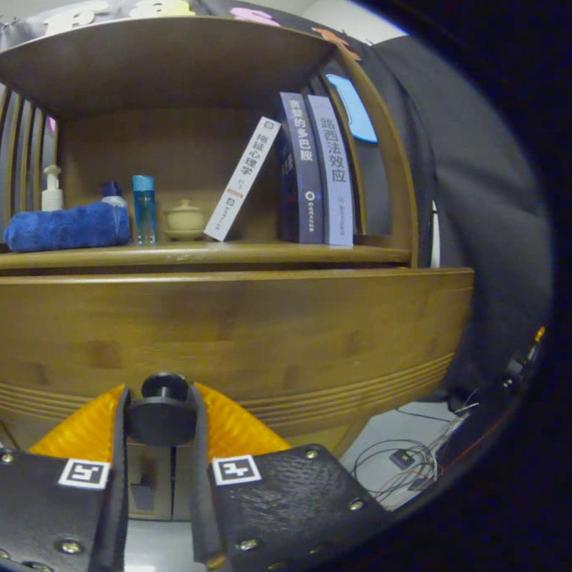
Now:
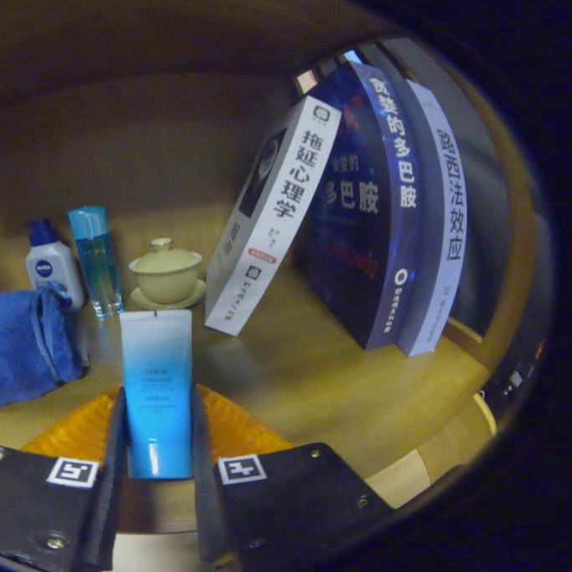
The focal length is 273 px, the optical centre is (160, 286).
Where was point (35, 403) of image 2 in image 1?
[100, 247]
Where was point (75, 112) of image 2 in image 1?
[141, 125]
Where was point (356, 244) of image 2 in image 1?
[290, 190]
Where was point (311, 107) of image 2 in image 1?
[263, 122]
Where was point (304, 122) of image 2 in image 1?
[258, 130]
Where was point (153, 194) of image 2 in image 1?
[183, 178]
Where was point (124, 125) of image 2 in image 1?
[170, 136]
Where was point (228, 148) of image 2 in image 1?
[232, 154]
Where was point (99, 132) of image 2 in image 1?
[155, 139]
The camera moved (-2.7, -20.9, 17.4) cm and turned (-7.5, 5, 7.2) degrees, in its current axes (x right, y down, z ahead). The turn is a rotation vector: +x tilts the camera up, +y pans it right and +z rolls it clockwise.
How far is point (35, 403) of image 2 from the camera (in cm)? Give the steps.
Same point in image 1: (100, 247)
Lens distortion: too large to triangulate
Depth ≈ 18.8 cm
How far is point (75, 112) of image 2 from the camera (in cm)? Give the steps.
Same point in image 1: (141, 125)
Lens distortion: too large to triangulate
Depth ≈ 30.5 cm
